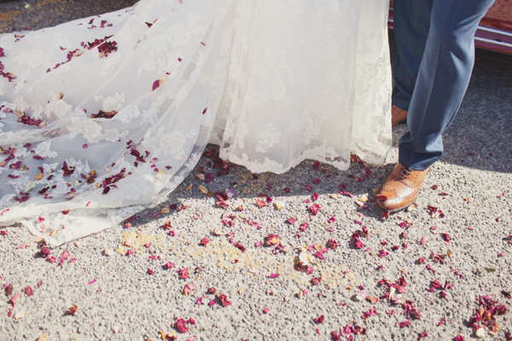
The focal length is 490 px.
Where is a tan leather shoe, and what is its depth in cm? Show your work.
Position in the image: (400, 188)
Opposite edges: (381, 208), (427, 169)
Size in pixels = √((427 − 381)² + (208 − 169)²) = 60 px
Physical size ≈ 16.0 cm
Depth = focal length × physical size / size in pixels = 490 × 16.0 / 60 = 130.7 cm
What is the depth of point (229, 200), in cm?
131.4
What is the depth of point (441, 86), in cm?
115.9
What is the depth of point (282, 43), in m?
1.231
